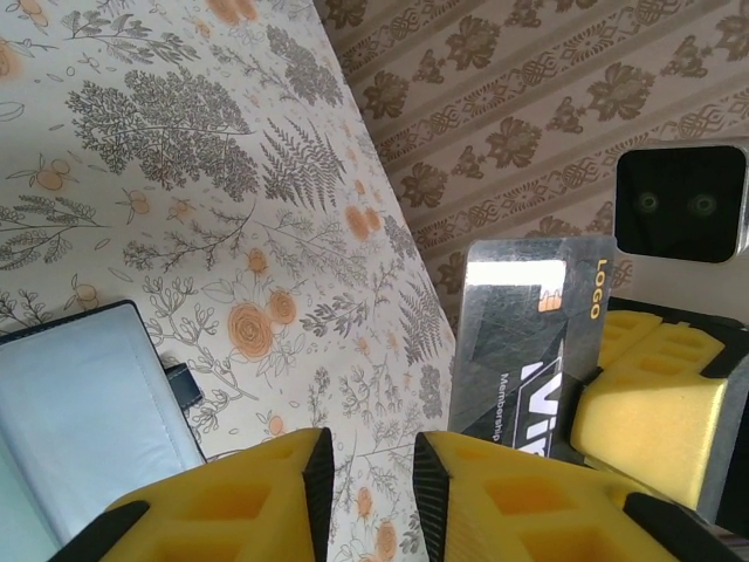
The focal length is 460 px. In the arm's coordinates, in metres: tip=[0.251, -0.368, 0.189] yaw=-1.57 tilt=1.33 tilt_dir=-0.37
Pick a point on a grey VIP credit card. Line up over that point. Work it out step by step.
Grey VIP credit card: at (534, 292)
Going straight down, the gripper lands at: (387, 448)
Gap right in the image ≈ 0.001 m
Gap up in the image ≈ 0.026 m
Image right, in the arm's axes = (cos(yaw), sin(yaw)) = (cos(-1.57), sin(-1.57)) = (0.001, -1.000)
Image up, in the arm's axes = (-sin(yaw), cos(yaw)) = (1.000, 0.001)
Move = gap right × image right + gap up × image up = 0.001 × (0.001, -1.000) + 0.026 × (1.000, 0.001) = (0.026, -0.001) m
New position = tip + move = (0.251, -0.368) + (0.026, -0.001) = (0.277, -0.369) m
Length of the move = √(0.026² + (-0.001)²) = 0.026 m
Lined up already (within 0.02 m)? 0.026 ≥ 0.02, so no
